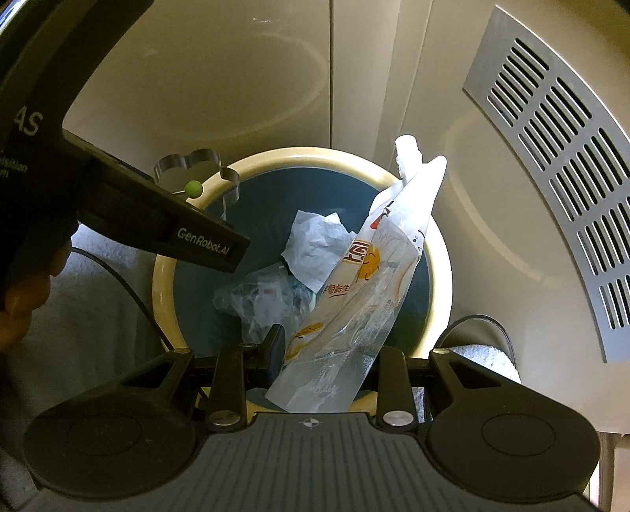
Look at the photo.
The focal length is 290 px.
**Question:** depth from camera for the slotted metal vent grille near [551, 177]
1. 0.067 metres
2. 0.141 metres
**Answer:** 2.

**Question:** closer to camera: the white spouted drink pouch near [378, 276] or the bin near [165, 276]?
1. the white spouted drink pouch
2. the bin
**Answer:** 1.

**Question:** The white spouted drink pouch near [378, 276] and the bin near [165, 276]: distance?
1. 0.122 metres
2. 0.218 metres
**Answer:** 2.

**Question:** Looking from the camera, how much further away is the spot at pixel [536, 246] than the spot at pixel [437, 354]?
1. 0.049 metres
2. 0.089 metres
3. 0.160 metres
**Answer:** 2.

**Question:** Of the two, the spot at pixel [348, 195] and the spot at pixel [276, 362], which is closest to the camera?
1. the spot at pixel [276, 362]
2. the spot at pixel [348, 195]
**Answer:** 1.

